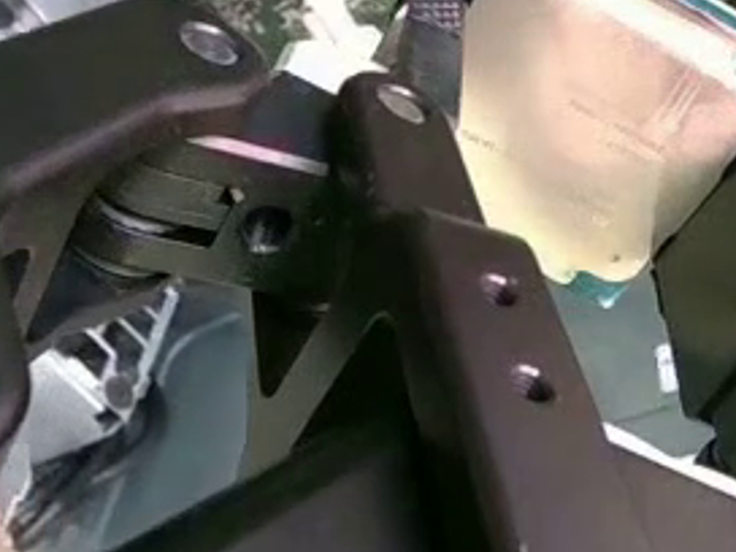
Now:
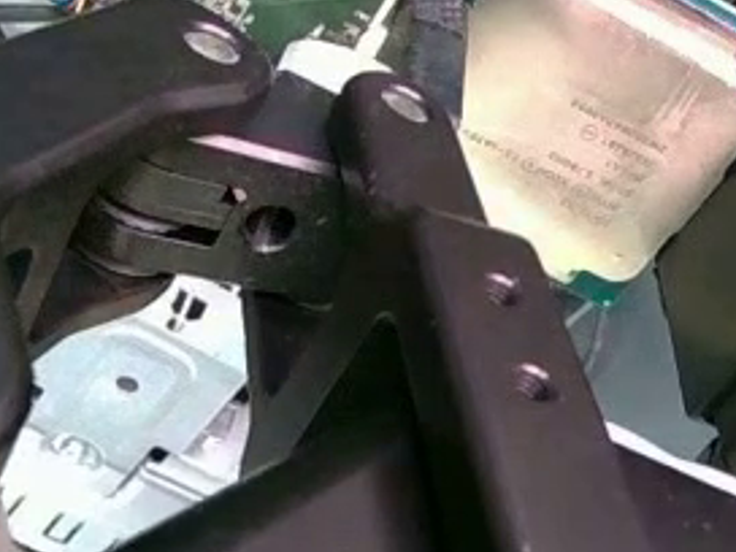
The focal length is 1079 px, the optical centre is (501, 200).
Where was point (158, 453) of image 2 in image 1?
out of view
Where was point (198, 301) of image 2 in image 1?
hidden
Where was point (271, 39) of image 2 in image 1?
out of view
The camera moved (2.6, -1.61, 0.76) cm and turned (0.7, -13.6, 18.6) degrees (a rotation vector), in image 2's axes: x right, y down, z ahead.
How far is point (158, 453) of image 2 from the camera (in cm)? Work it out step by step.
In image 1: out of view, so can't triangulate
Depth ≈ 30.8 cm
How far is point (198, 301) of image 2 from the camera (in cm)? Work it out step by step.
In image 1: hidden, so can't triangulate
Depth ≈ 27.4 cm
